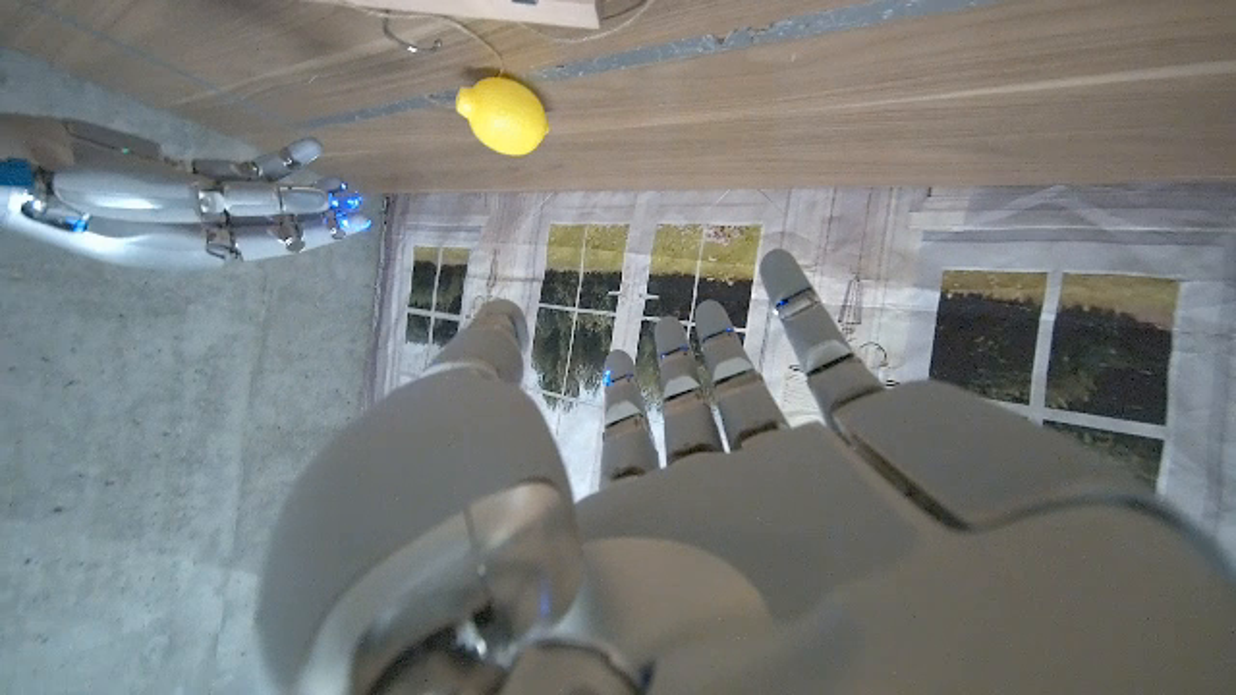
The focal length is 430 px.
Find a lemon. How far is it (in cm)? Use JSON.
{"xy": [499, 107], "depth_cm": 40.5}
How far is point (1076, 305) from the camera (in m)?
0.40
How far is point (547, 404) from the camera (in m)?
0.69
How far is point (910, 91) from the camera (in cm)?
32.5
